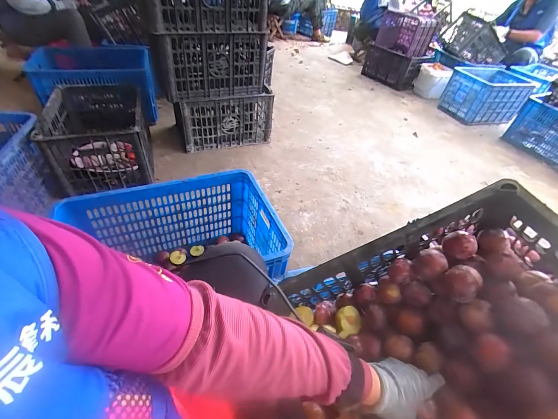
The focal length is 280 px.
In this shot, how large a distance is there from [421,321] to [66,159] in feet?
3.93

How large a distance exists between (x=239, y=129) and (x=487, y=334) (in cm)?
129.2

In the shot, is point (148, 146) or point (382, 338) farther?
point (148, 146)

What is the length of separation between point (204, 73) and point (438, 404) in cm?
140.9

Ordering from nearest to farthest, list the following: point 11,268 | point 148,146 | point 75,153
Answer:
point 11,268 → point 75,153 → point 148,146

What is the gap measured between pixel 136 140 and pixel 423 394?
1.08 m

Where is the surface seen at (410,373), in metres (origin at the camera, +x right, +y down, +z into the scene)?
(0.193, 0.240, 0.414)

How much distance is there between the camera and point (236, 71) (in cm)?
125.7

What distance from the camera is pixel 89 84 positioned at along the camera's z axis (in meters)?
1.23

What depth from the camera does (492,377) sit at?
1.386ft

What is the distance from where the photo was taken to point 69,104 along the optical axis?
124.6 centimetres

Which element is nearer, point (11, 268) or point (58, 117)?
point (11, 268)

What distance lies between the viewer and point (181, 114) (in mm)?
1238

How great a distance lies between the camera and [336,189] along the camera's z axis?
4.225 feet

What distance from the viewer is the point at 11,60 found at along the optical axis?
1.56 meters

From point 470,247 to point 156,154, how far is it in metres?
1.33

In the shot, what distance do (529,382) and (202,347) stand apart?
46.1cm

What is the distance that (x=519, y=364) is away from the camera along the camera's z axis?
0.41m

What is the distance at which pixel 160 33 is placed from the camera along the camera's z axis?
37.50 inches

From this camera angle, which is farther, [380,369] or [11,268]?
[380,369]

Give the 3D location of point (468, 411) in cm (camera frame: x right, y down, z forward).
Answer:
(28.2, 30.1, 42.2)

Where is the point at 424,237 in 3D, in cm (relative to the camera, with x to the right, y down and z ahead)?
(27.9, 5.4, 54.1)

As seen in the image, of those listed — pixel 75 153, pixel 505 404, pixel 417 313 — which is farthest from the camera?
pixel 75 153
